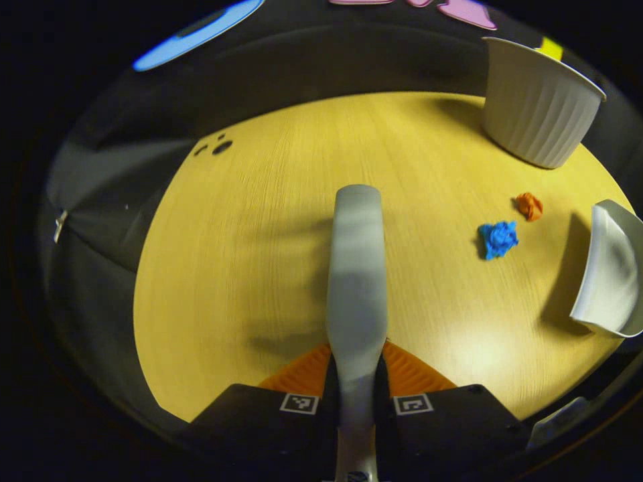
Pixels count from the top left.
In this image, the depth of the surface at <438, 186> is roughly 22.1cm.
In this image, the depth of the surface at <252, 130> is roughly 39.3cm.
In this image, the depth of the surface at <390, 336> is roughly 16.3cm.
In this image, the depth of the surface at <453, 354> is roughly 13.8cm.
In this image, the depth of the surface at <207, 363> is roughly 18.5cm.
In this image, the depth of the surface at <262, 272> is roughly 22.2cm.
